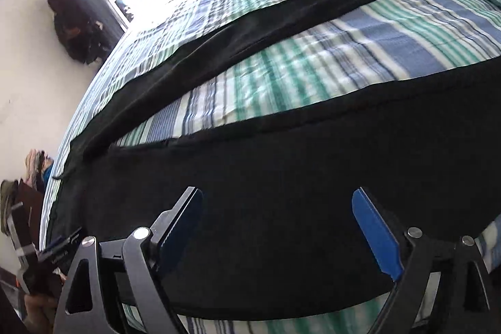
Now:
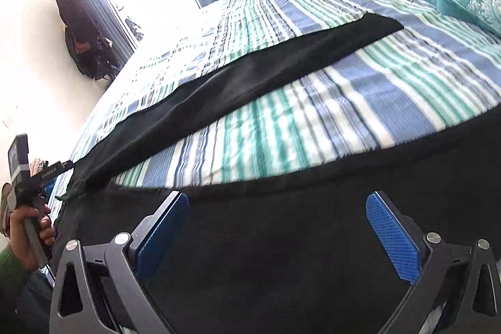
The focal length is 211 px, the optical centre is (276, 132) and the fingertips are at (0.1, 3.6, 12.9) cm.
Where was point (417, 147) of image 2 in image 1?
[429, 83]
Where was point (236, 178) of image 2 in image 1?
[252, 116]
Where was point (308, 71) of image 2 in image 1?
[315, 23]
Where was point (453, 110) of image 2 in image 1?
[460, 55]
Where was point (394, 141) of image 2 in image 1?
[409, 76]
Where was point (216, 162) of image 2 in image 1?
[229, 105]
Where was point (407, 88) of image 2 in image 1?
[415, 35]
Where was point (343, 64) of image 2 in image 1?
[349, 17]
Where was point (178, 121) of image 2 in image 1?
[182, 77]
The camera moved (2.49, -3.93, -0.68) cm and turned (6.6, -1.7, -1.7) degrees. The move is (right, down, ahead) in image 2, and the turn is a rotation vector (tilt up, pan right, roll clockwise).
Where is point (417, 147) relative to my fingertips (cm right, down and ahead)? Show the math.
Match in image 1: (429, 83)
Lens distortion: too large to triangulate
Depth by eye ≈ 16.7 cm
Right of the camera ≈ 13.3 cm
Down from the camera ≈ 1.4 cm
Offset = (right, down, depth) - fingertips = (13.3, 1.4, 16.7) - (0.1, 3.6, 12.9) = (13.2, -2.2, 3.8) cm
Is that point where the fingertips would close? no
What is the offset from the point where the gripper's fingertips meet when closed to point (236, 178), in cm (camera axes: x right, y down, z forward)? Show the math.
Match in image 1: (252, 116)
Lens distortion: small
Without the rotation = (252, 116) rotated by (-6.6, 1.7, 1.7) degrees = (258, 140)
Shift in y = 140 - 178 = -38 px
Pixels from centre = 140 - 132 = 8 px
Depth = (focal length * move down - pixels from centre * move ahead) / shift = (211 * (-3.93) - 8 * (-0.68)) / (-38) = (-829.23 - (-5.44)) / (-38) = -823.79 / (-38) = 21.7 cm
Right of the camera ≈ -4.2 cm
Down from the camera ≈ 4.9 cm
Offset = (right, down, depth) - fingertips = (-4.2, 4.9, 21.7) - (0.1, 3.6, 12.9) = (-4.3, 1.3, 8.8) cm
Is that point where the fingertips would close? no
